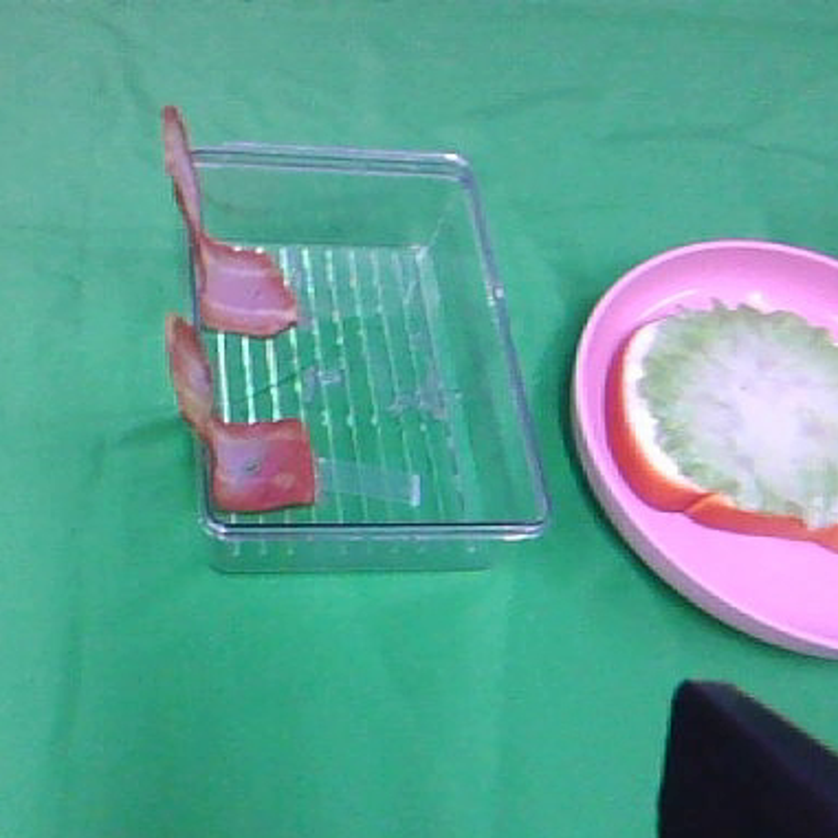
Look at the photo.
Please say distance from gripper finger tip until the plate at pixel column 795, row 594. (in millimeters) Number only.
402
